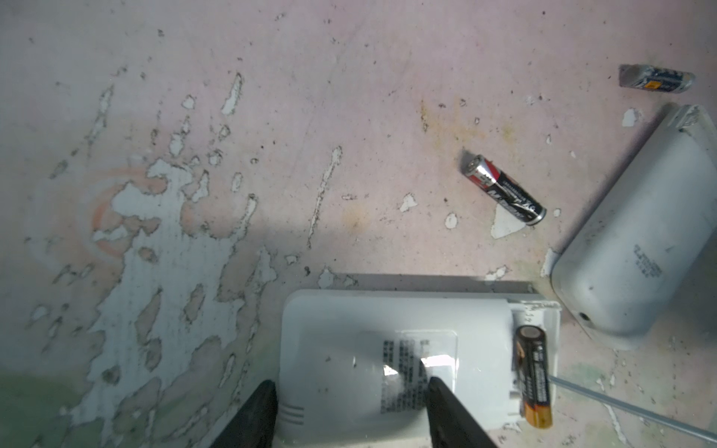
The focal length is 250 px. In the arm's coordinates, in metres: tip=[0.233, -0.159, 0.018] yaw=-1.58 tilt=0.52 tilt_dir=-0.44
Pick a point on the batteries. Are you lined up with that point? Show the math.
Batteries: at (533, 376)
Going straight down, the gripper lands at: (346, 390)
Error right in the image: about 0.079 m
Error up in the image: about -0.001 m
Image right, in the arm's axes = (cos(yaw), sin(yaw)) = (cos(-1.58), sin(-1.58)) = (-0.009, -1.000)
Image up, in the arm's axes = (-sin(yaw), cos(yaw)) = (1.000, -0.009)
Move = error right * image right + error up * image up = 0.079 * (-0.009, -1.000) + (-0.001) * (1.000, -0.009) = (-0.002, -0.079) m
Goal = tip + move = (0.233, -0.159) + (-0.002, -0.079) = (0.231, -0.238) m
Distance to move = sqrt((-0.002)^2 + (-0.079)^2) = 0.079 m
Lined up (within 0.02 m)? 0.079 >= 0.02, so no
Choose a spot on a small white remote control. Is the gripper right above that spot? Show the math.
Small white remote control: at (387, 329)
Going straight down, the gripper lands at: (346, 390)
Error right in the image: about 0.015 m
Error up in the image: about 0.021 m
Image right, in the arm's axes = (cos(yaw), sin(yaw)) = (cos(-1.58), sin(-1.58)) = (-0.009, -1.000)
Image up, in the arm's axes = (-sin(yaw), cos(yaw)) = (1.000, -0.009)
Move = error right * image right + error up * image up = 0.015 * (-0.009, -1.000) + 0.021 * (1.000, -0.009) = (0.021, -0.015) m
Goal = tip + move = (0.233, -0.159) + (0.021, -0.015) = (0.254, -0.174) m
Distance to move = sqrt(0.021^2 + (-0.015)^2) = 0.026 m
Lined up (within 0.02 m)? 0.026 >= 0.02, so no
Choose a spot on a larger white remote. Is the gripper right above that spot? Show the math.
Larger white remote: at (636, 240)
Going straight down, the gripper lands at: (346, 390)
Error right in the image: about 0.144 m
Error up in the image: about 0.053 m
Image right, in the arm's axes = (cos(yaw), sin(yaw)) = (cos(-1.58), sin(-1.58)) = (-0.009, -1.000)
Image up, in the arm's axes = (-sin(yaw), cos(yaw)) = (1.000, -0.009)
Move = error right * image right + error up * image up = 0.144 * (-0.009, -1.000) + 0.053 * (1.000, -0.009) = (0.052, -0.144) m
Goal = tip + move = (0.233, -0.159) + (0.052, -0.144) = (0.285, -0.303) m
Distance to move = sqrt(0.052^2 + (-0.144)^2) = 0.153 m
Lined up (within 0.02 m)? 0.153 >= 0.02, so no
